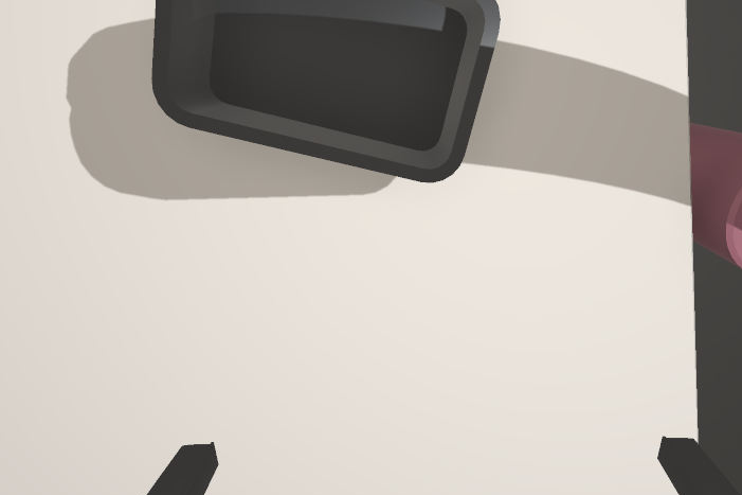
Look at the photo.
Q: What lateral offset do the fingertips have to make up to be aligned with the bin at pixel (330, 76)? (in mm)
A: Left: 55 mm
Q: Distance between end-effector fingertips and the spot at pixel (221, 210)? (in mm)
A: 253 mm
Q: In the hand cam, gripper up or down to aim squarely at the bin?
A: Up
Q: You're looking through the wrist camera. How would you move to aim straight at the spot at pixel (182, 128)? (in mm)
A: Left: 146 mm and up: 42 mm
